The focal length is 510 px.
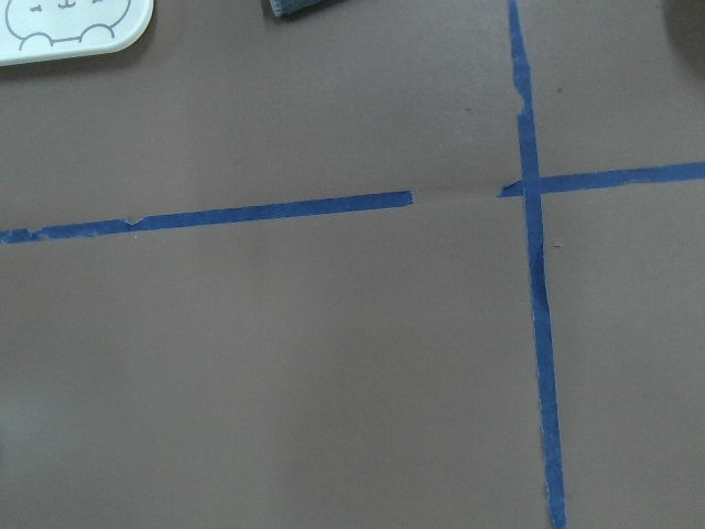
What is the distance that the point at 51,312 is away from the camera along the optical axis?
1.187ft

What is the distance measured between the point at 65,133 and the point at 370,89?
223 millimetres

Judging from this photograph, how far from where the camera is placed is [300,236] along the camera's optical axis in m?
0.334

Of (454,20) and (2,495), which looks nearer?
(454,20)

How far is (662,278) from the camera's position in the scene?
295 mm

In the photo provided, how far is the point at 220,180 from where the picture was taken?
34.5 centimetres

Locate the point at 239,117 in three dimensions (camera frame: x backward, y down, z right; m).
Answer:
(-0.345, -0.099, -0.077)

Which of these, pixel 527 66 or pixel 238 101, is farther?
pixel 238 101

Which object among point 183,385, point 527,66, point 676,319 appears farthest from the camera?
point 183,385

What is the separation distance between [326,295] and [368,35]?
172 mm

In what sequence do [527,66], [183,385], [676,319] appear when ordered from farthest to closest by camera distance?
[183,385] → [527,66] → [676,319]

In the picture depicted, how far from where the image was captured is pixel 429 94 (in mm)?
324

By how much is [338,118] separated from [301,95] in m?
0.031

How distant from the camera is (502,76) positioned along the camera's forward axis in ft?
1.039

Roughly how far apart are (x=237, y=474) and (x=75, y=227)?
20.6 cm

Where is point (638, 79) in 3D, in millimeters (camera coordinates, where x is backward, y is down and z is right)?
(-303, -109, 170)

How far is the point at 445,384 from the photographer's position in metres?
0.313

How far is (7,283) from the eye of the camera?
0.369 metres

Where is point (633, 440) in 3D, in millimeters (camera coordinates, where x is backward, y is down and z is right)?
(-293, 102, 162)

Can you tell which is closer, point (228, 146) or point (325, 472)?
point (325, 472)

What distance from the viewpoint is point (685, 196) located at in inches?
11.63

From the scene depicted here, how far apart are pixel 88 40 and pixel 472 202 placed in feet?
0.967

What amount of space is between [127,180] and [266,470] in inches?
8.63
